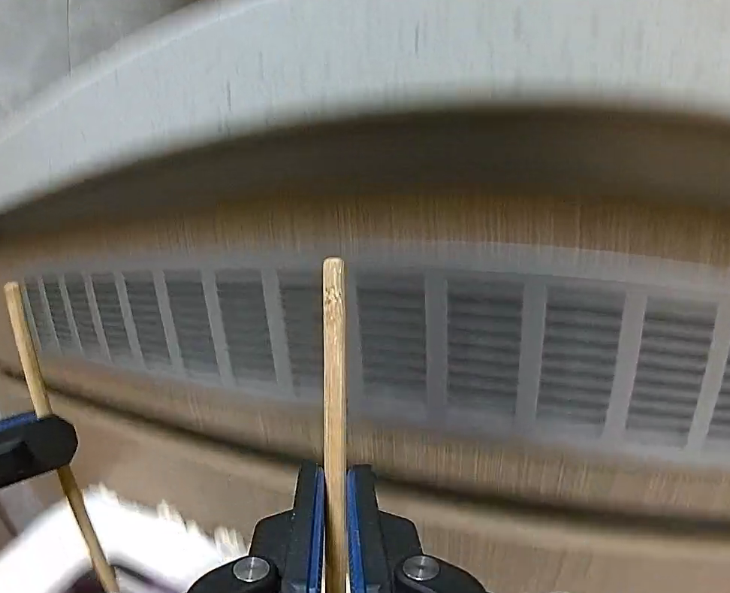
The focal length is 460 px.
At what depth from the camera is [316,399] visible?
225 mm

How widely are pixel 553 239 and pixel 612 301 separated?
1.28 inches

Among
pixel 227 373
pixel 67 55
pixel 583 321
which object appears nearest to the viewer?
pixel 583 321

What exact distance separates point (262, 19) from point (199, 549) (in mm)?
339

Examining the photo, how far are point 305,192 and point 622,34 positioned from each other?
0.139 m

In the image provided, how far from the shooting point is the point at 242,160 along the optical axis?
202mm

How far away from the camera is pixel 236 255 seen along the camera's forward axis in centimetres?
21.8

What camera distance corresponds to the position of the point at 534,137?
15.2 centimetres

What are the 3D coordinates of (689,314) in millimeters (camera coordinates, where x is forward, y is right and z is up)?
(144, 123, -2)

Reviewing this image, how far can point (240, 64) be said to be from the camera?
159 millimetres

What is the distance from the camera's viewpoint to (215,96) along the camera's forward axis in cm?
16.8

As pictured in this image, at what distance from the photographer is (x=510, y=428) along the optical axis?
188 millimetres

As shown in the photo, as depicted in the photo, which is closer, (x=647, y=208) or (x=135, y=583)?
(x=647, y=208)

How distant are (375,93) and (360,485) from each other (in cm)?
12.1

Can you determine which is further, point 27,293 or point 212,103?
point 27,293

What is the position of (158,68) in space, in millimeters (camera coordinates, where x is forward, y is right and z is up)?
(174, -88, 104)

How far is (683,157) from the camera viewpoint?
0.131 metres

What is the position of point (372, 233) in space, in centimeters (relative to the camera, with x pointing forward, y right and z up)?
(18.8, 0.3, 2.6)

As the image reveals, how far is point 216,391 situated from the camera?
0.253 m

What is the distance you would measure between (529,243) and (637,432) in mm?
91

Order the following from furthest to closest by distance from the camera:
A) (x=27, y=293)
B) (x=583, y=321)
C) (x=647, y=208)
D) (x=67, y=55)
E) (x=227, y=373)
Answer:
(x=67, y=55) > (x=27, y=293) > (x=227, y=373) > (x=583, y=321) > (x=647, y=208)

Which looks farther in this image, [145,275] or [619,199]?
[145,275]

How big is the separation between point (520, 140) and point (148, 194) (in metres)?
0.189
